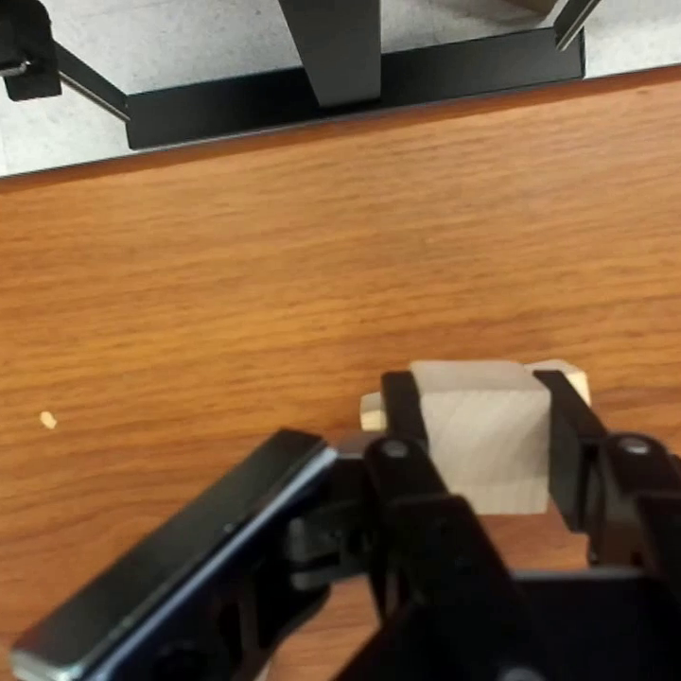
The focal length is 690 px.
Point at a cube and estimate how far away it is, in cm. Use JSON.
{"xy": [484, 445], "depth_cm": 16.0}
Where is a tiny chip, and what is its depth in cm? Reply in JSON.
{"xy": [47, 420], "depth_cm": 22.2}
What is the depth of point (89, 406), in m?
0.221
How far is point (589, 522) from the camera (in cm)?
13.6
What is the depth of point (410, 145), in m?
0.208
